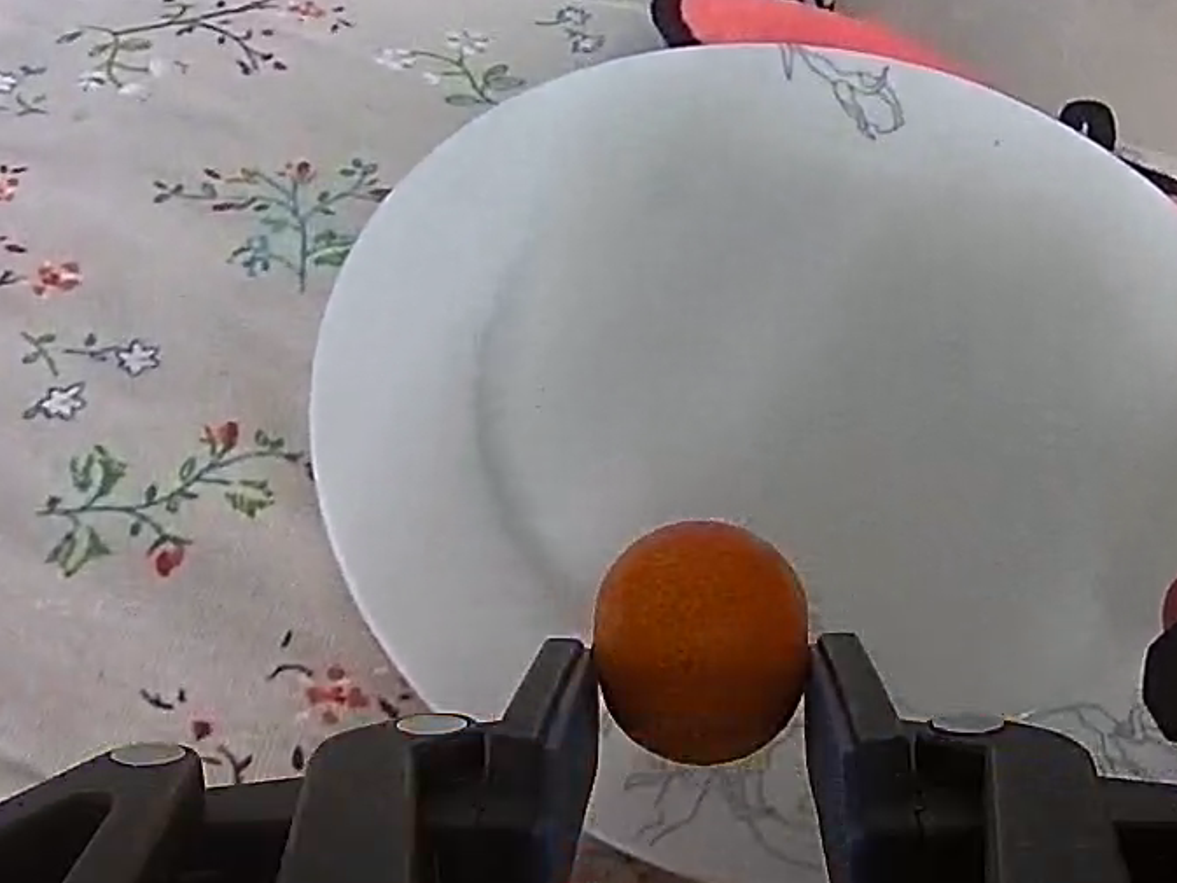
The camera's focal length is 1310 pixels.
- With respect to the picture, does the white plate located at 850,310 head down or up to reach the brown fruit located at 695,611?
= down
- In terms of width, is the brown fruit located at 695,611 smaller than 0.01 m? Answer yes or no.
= no
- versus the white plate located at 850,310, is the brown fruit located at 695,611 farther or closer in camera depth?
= closer
